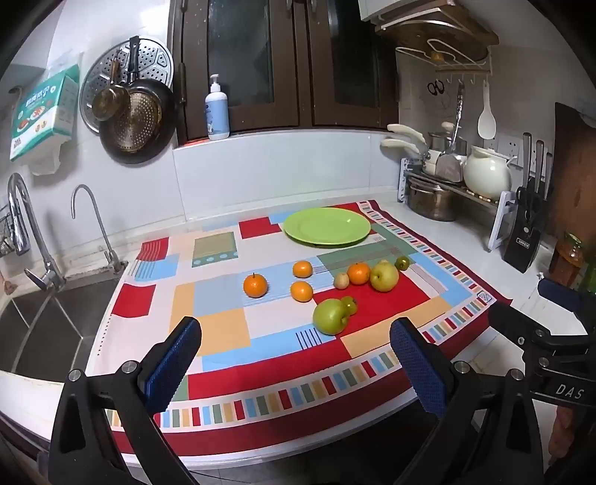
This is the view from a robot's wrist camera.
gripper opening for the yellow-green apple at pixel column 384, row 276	5.3 centimeters.
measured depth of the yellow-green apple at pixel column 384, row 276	35.0 centimeters.
